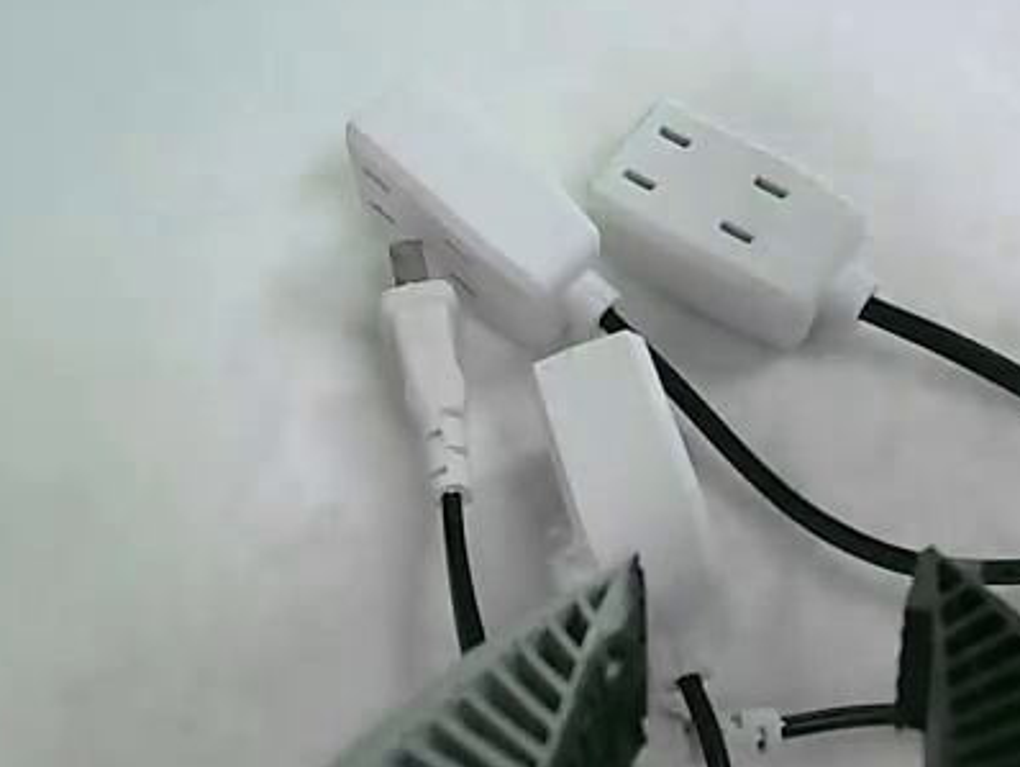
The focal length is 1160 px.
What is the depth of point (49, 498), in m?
0.194
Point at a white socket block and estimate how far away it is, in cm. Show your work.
Pixel: (713, 219)
Endpoints: (604, 167), (867, 299)
Apparent span = √((867 - 604)² + (299 - 167)²) = 294 px
Physical span ≈ 5.0 cm
Depth = focal length · physical span / apparent span = 1160 · 5.0 / 294 = 19.7 cm
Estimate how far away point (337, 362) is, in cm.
20.2
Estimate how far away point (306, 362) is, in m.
0.203
